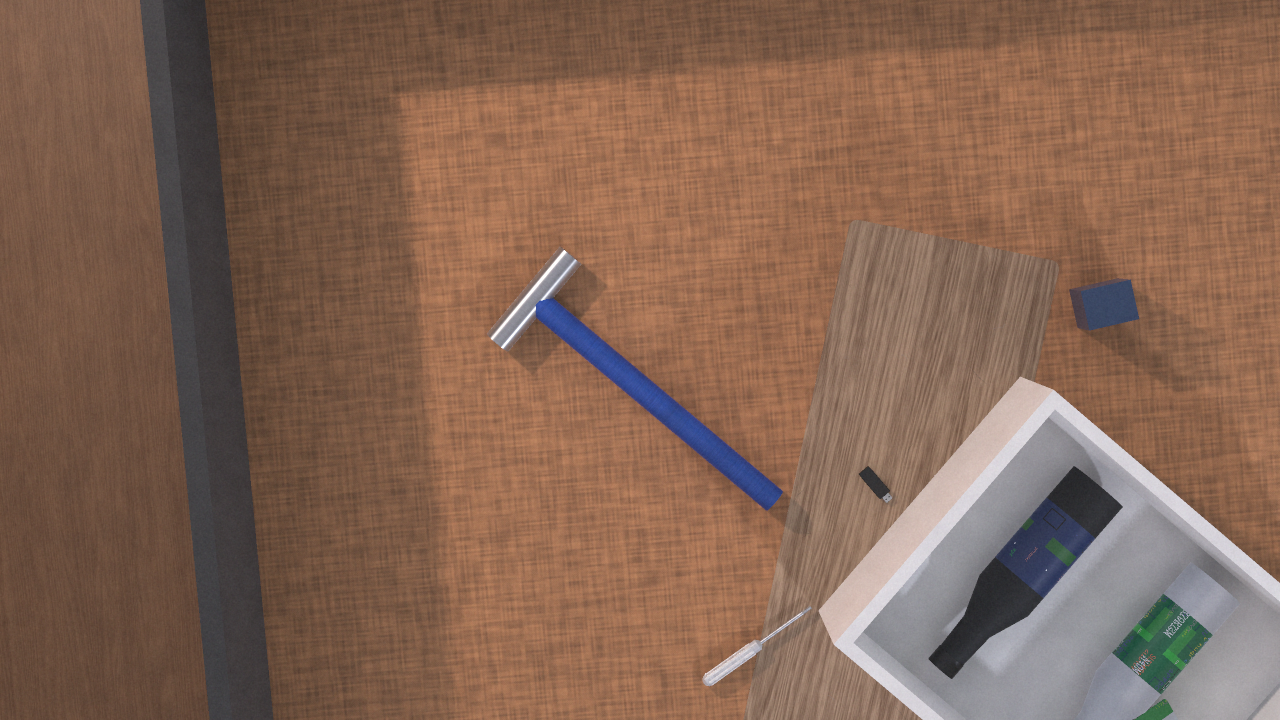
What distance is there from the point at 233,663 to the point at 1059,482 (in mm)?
794

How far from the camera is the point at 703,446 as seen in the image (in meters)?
2.053

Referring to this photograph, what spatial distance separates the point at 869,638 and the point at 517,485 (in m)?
0.372

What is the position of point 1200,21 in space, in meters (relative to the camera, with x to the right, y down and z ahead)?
(0.537, -0.324, 2.052)

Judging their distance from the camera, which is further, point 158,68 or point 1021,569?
point 1021,569

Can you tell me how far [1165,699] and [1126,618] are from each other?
0.279 feet

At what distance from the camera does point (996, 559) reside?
204.4cm

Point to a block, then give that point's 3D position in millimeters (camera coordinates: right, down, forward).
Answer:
[1104, 304], at (437, -52, 2013)

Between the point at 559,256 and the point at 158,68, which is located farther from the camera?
the point at 559,256

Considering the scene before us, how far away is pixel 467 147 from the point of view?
6.762 feet

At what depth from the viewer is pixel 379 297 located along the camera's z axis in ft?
6.792

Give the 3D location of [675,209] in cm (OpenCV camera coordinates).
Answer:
(3.4, -14.5, 206.4)

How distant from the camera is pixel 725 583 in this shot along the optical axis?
208.6 centimetres

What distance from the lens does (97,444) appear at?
293.9 cm

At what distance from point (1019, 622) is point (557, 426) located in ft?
1.602

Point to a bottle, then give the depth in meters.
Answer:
(1029, 565), 2.021 meters

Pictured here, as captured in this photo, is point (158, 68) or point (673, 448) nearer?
point (158, 68)

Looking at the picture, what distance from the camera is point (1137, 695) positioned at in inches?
79.85

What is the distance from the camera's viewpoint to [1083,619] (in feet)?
6.837
